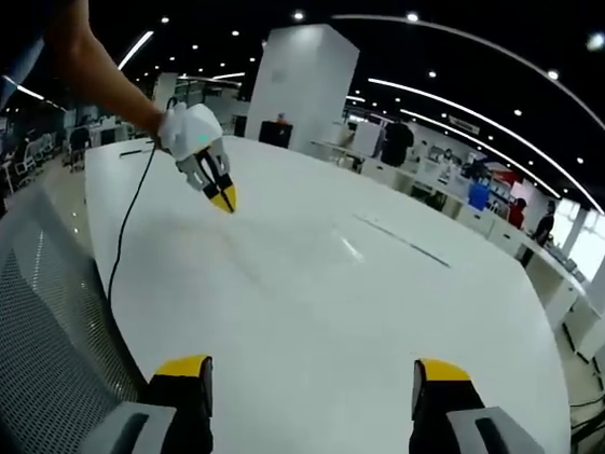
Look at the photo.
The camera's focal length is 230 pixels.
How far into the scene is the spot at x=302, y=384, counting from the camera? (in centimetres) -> 18.2 cm or so.
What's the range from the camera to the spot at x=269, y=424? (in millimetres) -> Close to 138 mm.
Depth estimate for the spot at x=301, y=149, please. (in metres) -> 2.592 m from the camera.
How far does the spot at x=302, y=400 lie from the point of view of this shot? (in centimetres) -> Approximately 16.6 cm.
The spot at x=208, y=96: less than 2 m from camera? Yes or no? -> no
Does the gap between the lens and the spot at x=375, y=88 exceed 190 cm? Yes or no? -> yes
